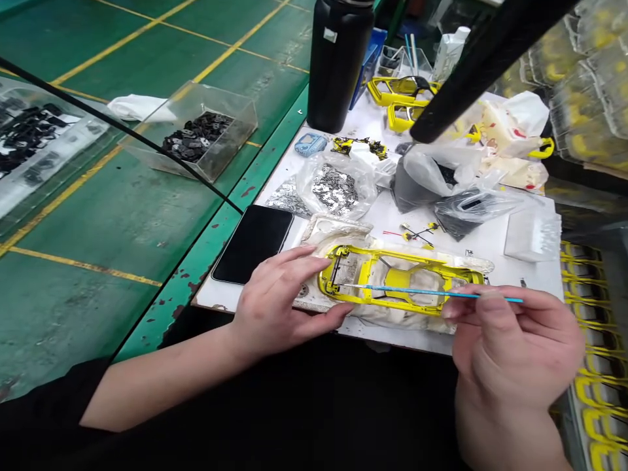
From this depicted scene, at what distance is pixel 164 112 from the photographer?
41.0 cm

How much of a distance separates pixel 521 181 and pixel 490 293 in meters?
0.44

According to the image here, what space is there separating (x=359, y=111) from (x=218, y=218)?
18.07 inches

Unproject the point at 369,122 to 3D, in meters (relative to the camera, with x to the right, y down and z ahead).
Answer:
(0.131, -0.346, 0.471)

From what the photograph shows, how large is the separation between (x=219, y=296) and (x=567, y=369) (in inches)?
14.19

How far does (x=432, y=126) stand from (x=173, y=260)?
0.40 metres

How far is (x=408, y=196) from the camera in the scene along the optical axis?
0.35 meters

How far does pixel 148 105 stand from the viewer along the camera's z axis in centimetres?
40.9

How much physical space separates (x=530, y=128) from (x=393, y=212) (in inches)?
16.12

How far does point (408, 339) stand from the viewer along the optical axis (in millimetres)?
292

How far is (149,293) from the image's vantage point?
31.0cm

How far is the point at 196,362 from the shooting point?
8.75 inches

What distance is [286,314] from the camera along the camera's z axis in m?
0.20

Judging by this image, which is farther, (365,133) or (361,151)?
(365,133)

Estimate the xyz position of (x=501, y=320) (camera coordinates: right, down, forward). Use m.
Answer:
(0.144, 0.087, 0.142)

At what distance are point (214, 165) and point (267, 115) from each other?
0.725ft

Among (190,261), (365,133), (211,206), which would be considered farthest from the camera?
(365,133)

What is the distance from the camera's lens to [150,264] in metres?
0.32

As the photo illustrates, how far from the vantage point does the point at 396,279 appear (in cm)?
31.1

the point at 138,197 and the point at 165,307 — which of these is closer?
the point at 165,307

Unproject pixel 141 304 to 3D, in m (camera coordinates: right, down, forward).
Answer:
(-0.233, 0.126, 0.305)

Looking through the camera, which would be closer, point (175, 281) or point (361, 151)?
point (175, 281)

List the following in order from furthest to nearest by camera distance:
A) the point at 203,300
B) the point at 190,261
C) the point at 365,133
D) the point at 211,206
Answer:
the point at 365,133 > the point at 211,206 > the point at 190,261 > the point at 203,300
